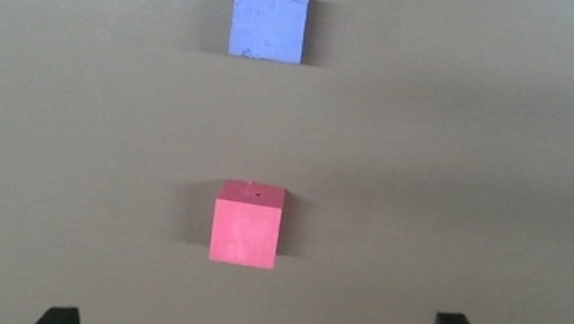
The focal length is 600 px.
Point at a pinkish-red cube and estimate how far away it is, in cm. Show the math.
Pixel: (248, 206)
Edge pixels: (240, 264), (253, 183)
Span in pixels = √((253 − 240)² + (264 − 183)²) = 82 px
True span ≈ 7.7 cm
Depth = focal length × true span / span in pixels = 600 × 7.7 / 82 = 56.3 cm
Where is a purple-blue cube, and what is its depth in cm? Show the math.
Pixel: (268, 16)
Edge pixels: (233, 20), (304, 28)
Span in pixels = √((304 − 233)² + (28 − 20)²) = 71 px
True span ≈ 6.0 cm
Depth = focal length × true span / span in pixels = 600 × 6.0 / 71 = 50.7 cm
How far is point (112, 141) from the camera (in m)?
0.586
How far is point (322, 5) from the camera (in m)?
0.558
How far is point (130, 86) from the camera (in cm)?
57.6
